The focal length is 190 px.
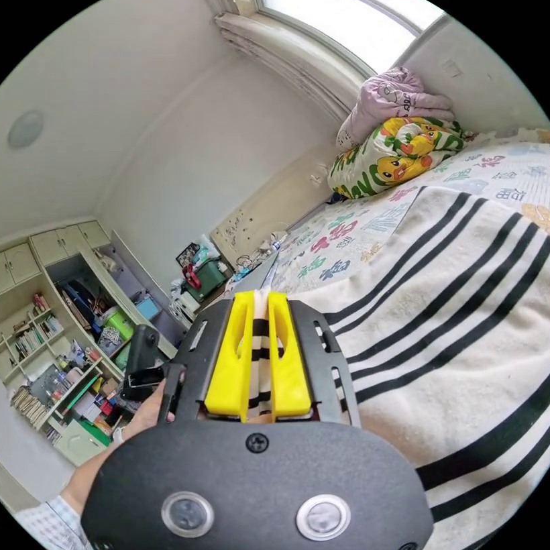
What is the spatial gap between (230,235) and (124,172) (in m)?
2.283

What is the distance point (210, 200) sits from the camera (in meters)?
2.490

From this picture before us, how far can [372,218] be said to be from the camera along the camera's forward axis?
0.688m

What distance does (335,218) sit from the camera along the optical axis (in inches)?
46.69

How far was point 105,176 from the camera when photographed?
217.4 centimetres

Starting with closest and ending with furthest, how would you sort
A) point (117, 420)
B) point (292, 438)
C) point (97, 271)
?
1. point (292, 438)
2. point (117, 420)
3. point (97, 271)

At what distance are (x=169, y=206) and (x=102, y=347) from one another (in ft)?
7.562

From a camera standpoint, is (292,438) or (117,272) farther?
(117,272)

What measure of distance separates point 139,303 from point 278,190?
9.334 feet

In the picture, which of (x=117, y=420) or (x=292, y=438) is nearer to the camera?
(x=292, y=438)

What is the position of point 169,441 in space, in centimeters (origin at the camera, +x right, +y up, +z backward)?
(-2.9, -4.6, -3.4)

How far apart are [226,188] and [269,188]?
59.0cm

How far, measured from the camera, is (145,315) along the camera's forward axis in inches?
104.79

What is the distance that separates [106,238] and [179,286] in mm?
1968

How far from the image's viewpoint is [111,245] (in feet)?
8.890

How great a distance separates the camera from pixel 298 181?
91.78 inches

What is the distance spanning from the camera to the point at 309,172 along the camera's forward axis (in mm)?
2289

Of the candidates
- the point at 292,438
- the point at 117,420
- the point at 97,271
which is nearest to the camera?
the point at 292,438

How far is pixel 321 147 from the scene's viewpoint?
2.180 m

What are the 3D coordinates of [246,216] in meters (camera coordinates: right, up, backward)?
(-0.376, 0.792, -2.504)

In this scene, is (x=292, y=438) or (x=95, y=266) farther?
(x=95, y=266)

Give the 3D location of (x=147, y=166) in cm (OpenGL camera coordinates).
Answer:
(-194.0, 178.3, -232.1)

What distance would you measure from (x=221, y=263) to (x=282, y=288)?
1987 millimetres
